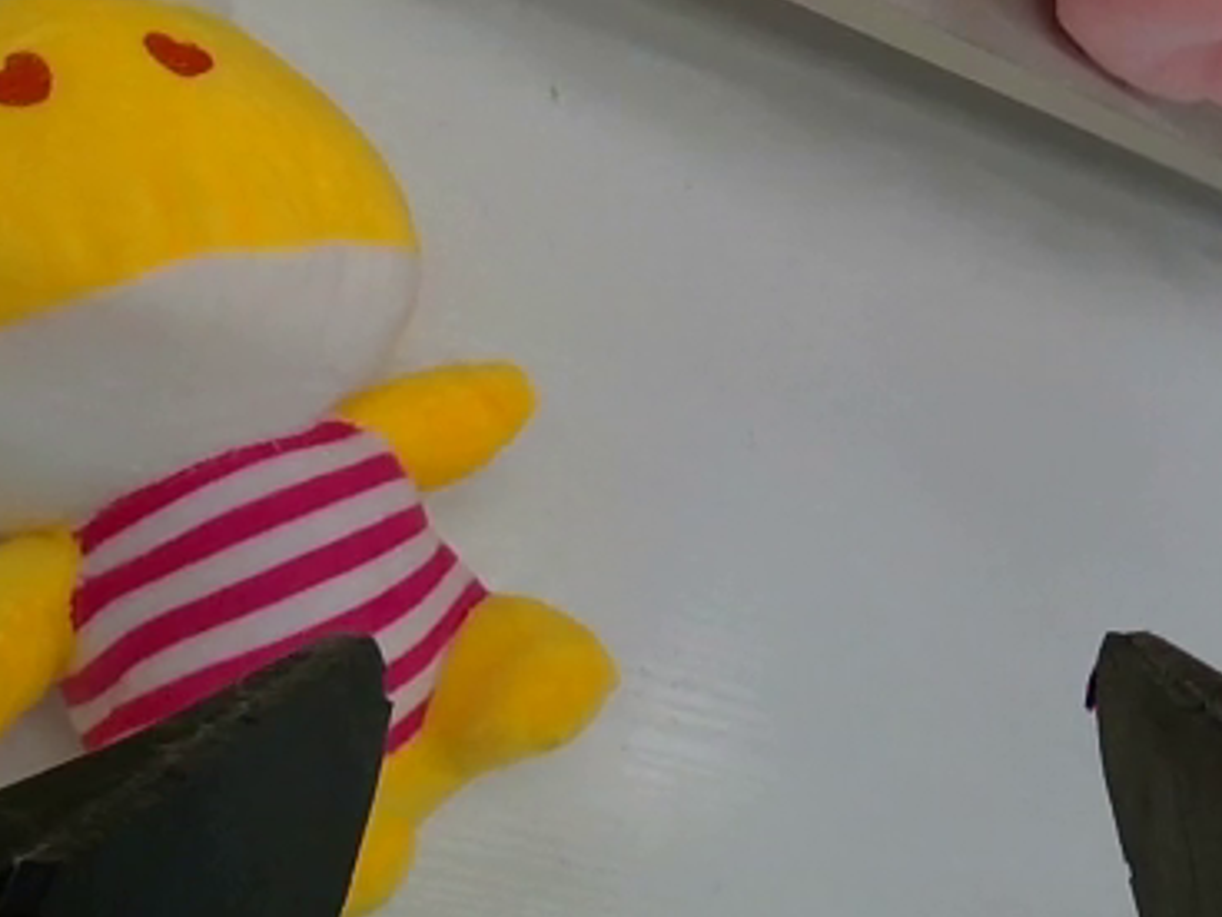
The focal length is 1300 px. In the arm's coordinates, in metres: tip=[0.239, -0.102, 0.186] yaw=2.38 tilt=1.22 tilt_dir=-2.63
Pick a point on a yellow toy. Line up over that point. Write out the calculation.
Yellow toy: pixel (68, 274)
Spot straight below the gripper: (254, 732)
Gap right in the picture ≈ -0.058 m
Gap up in the picture ≈ 0.066 m
Picture right, in the arm's axes = (cos(yaw), sin(yaw)) = (cos(2.38), sin(2.38)) = (-0.724, 0.690)
Picture up, in the arm's axes = (-sin(yaw), cos(yaw)) = (-0.690, -0.724)
Move = gap right · picture right + gap up · picture up = -0.058 · (-0.724, 0.690) + 0.066 · (-0.690, -0.724) = (-0.004, -0.088) m
Goal = tip + move = (0.239, -0.102) + (-0.004, -0.088) = (0.235, -0.190) m
Distance to move = √((-0.004)² + (-0.088)²) = 0.088 m
Lined up before the move (within 0.02 m)? 0.088 ≥ 0.02, so no
